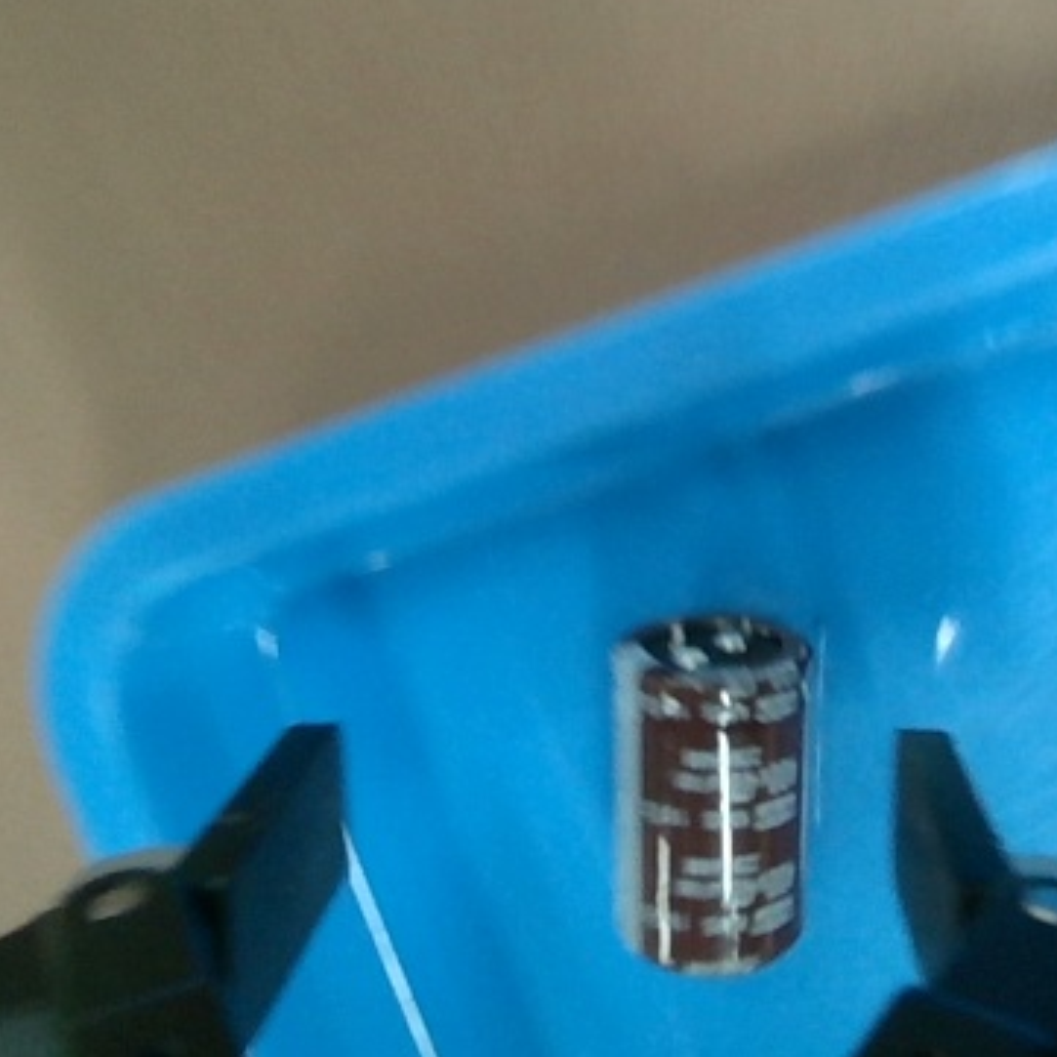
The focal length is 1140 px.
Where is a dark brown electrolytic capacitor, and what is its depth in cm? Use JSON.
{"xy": [715, 786], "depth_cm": 16.1}
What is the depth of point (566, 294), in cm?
18.6
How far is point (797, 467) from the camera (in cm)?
17.9
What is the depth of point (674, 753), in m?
0.162
